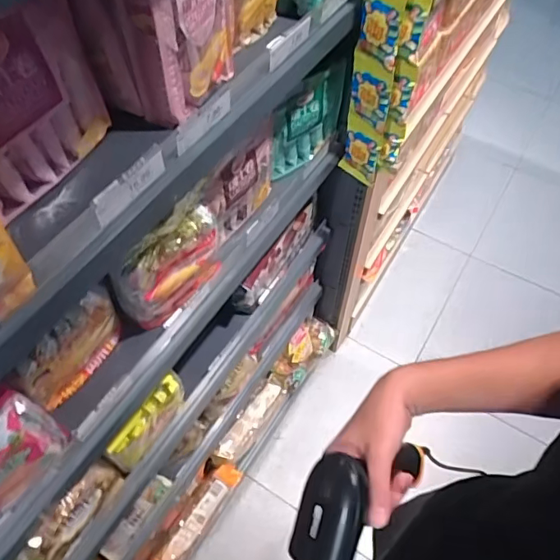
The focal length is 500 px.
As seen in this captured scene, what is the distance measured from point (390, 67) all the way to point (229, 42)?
32.4 centimetres

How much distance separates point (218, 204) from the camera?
0.789m

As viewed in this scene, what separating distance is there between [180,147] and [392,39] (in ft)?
1.423

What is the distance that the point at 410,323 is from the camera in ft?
6.376

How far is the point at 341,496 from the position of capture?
45.7 cm

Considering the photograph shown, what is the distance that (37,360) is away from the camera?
1.938 feet

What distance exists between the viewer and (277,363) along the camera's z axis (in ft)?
4.777

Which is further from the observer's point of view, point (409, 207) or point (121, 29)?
point (409, 207)

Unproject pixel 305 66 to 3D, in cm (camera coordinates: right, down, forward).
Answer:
(4.2, -34.5, 80.5)

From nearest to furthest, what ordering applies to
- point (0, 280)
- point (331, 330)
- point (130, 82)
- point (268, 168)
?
point (0, 280), point (130, 82), point (268, 168), point (331, 330)

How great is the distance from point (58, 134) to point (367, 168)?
0.618m

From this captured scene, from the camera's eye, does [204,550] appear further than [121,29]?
Yes

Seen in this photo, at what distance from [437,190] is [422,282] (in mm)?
477

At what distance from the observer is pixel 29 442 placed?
22.54 inches

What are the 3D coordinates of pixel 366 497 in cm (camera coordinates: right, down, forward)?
(7.8, 19.5, 45.6)

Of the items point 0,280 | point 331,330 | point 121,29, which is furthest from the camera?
point 331,330

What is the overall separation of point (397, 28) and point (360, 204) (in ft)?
1.821

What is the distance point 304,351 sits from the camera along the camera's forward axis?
152.2 cm

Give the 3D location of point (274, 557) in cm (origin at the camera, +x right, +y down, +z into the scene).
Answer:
(-1.5, 78.0, 143.4)

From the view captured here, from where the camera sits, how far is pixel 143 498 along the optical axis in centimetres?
106.7

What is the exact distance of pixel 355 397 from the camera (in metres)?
1.792

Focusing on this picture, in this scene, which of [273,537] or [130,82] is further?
[273,537]

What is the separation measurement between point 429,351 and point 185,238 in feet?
4.991
